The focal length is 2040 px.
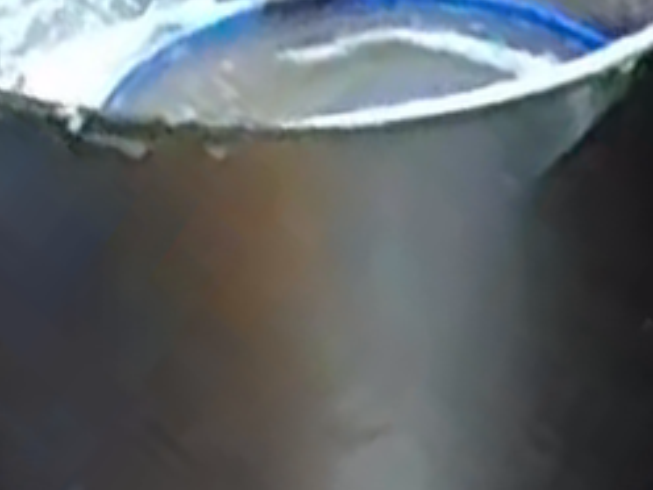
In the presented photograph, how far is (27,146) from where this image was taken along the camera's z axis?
1502 mm

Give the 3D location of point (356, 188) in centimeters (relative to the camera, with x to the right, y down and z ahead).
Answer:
(2.3, -4.3, 155.6)

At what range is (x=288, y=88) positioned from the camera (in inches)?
83.87

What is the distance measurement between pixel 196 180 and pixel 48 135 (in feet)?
0.379

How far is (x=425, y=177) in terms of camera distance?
156.7cm

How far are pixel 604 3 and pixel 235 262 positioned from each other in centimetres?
64.3

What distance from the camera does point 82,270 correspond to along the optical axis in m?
1.610

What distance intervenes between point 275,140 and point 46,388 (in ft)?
1.228

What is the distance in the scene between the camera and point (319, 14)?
6.997 ft

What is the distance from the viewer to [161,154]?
1.460 meters

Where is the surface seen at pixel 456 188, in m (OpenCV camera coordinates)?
(0.099, -0.044, 1.575)

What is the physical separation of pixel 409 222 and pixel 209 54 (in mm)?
532

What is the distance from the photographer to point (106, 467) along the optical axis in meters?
1.848

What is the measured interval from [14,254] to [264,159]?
0.225 metres

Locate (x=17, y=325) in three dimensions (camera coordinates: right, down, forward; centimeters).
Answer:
(-25.1, 6.6, 165.1)

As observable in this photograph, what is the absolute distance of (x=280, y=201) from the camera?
1.555 metres

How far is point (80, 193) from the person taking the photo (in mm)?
1495
